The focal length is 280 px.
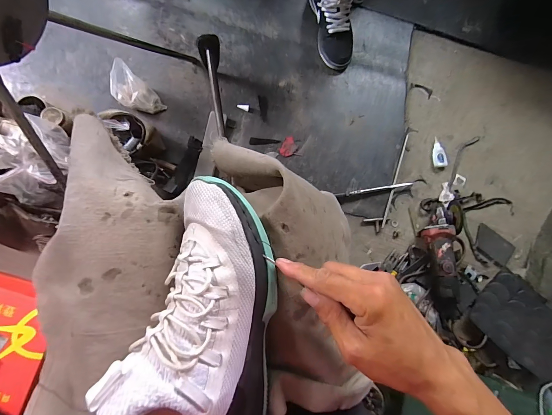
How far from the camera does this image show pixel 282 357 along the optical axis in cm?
30.5

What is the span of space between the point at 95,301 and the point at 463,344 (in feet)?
2.493

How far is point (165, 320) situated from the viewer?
0.249m

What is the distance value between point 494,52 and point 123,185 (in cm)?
98.4

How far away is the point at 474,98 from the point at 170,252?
2.932 feet

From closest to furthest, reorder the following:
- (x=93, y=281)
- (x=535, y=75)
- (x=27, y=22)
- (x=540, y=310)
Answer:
(x=93, y=281)
(x=27, y=22)
(x=540, y=310)
(x=535, y=75)

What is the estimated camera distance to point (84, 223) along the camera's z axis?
0.866ft

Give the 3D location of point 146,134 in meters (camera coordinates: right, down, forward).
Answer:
(-0.293, -0.165, 0.636)

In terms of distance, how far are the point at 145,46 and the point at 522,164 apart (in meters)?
0.947

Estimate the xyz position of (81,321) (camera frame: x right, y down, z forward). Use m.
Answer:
(-0.182, 0.106, 0.263)

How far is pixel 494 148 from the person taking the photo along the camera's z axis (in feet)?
2.485

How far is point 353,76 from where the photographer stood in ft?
2.557

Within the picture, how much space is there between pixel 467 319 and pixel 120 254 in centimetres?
75.5

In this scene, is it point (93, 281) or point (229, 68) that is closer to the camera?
point (93, 281)

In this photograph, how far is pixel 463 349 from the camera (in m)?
0.655

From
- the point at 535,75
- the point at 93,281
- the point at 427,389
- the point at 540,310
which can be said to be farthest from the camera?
the point at 535,75

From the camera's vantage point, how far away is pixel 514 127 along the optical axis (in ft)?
2.451

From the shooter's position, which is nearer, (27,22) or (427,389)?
(427,389)

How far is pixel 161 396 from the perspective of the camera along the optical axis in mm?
217

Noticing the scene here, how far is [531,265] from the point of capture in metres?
0.696

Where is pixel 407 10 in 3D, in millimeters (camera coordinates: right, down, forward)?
(370, -556, 793)

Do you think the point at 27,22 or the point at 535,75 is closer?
the point at 27,22

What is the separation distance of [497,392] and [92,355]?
0.698 metres
